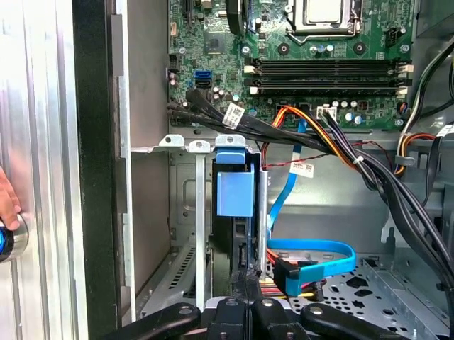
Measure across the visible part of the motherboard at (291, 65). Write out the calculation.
Real size ≈ 23.6 cm
Endpoints: (168, 65), (411, 65)
Size in pixels = 411 - 168 = 243 px
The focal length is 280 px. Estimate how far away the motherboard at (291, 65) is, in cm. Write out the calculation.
Depth = focal length × real size / size in pixels = 280 × 23.6 / 243 = 27.2 cm
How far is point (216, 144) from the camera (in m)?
0.160
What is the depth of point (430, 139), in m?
0.252
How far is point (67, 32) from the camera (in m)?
0.320
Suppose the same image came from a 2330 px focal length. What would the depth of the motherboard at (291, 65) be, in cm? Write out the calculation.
Depth = focal length × real size / size in pixels = 2330 × 23.6 / 243 = 226.3 cm
